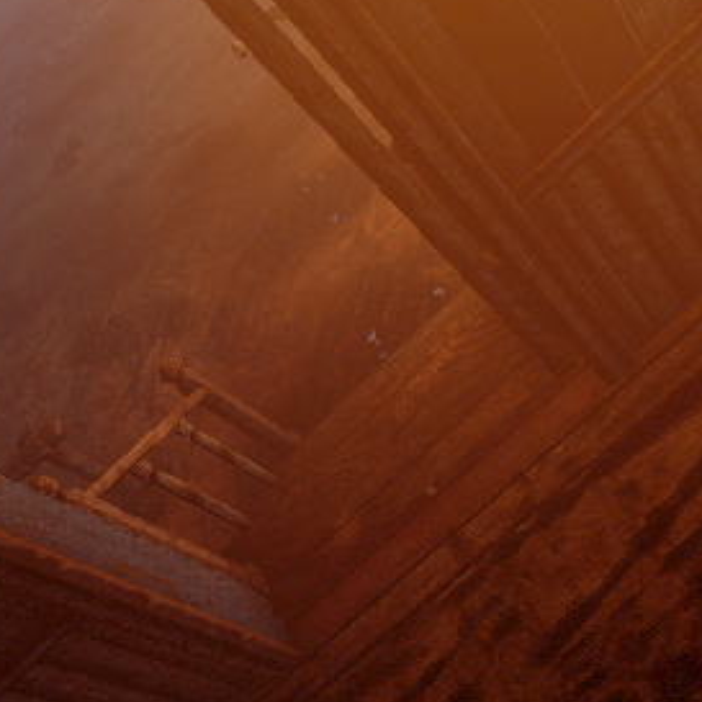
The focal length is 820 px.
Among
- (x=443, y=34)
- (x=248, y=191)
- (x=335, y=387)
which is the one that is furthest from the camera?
(x=248, y=191)

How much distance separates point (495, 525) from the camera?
2777 millimetres

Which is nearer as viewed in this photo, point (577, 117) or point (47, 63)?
point (577, 117)

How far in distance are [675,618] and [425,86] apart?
1.58m

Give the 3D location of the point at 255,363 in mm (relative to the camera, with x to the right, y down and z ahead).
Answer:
(-654, 94, 5958)

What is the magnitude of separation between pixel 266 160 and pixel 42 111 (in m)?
7.19

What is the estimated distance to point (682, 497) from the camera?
2.39 metres

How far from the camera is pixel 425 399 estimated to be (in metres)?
3.26

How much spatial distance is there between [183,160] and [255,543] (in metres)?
6.09

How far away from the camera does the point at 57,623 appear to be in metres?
2.62

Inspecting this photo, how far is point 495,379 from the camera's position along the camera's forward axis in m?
3.08

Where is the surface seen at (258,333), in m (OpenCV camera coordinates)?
(-0.65, -0.13, 6.13)

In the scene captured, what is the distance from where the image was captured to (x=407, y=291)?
5.30m

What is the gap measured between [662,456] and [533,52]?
128 centimetres

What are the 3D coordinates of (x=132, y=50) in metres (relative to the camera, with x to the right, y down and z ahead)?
(-3.03, -4.25, 11.93)

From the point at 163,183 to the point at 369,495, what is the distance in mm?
6293

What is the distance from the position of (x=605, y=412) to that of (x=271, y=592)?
1477 mm

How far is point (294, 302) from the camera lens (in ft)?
19.8

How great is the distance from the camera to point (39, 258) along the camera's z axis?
9840 millimetres

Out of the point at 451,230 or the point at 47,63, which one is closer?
the point at 451,230

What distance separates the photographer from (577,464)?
106 inches

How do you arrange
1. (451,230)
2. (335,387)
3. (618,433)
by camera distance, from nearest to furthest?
(451,230), (618,433), (335,387)

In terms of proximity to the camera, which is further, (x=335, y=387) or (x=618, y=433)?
(x=335, y=387)
